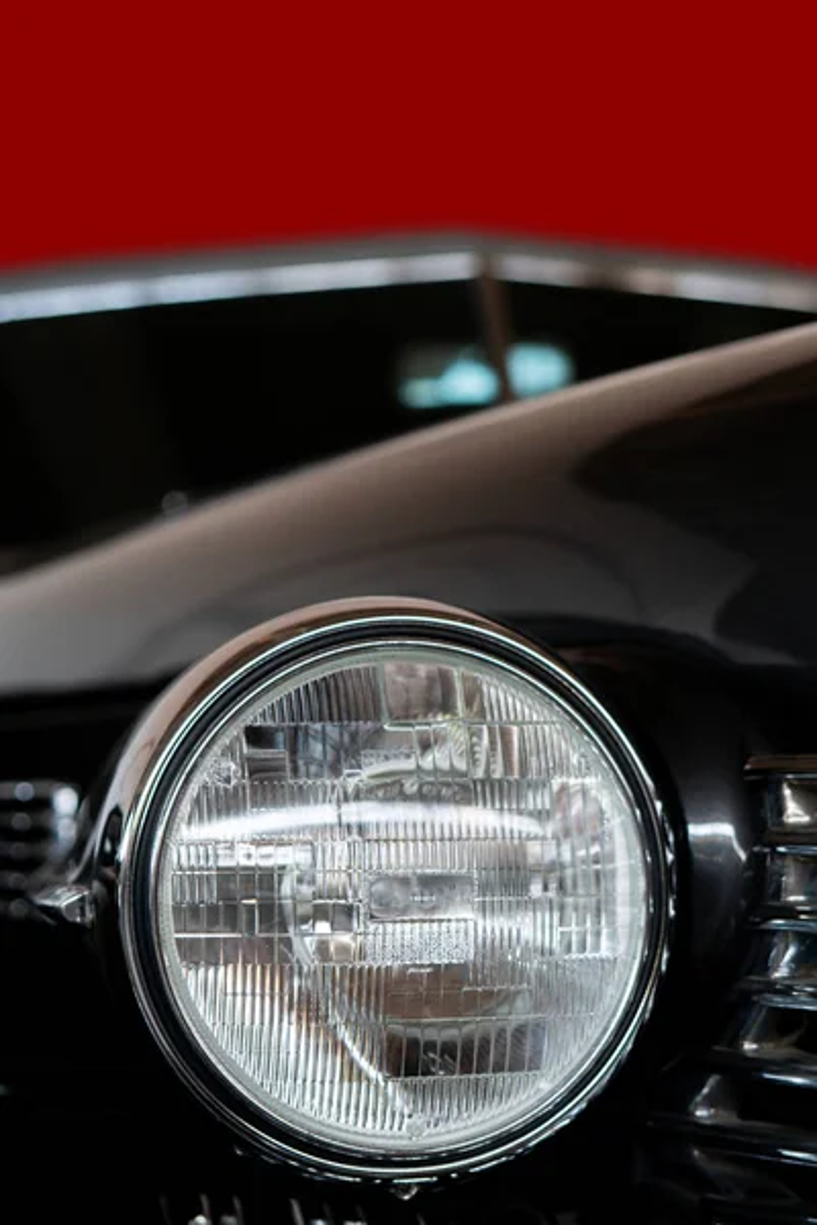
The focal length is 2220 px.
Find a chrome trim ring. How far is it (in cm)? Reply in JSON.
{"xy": [203, 723], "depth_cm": 74.3}
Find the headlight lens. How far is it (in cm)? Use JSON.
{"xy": [405, 901], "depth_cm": 74.1}
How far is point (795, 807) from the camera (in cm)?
74.8
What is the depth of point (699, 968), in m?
0.744
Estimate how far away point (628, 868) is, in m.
0.744
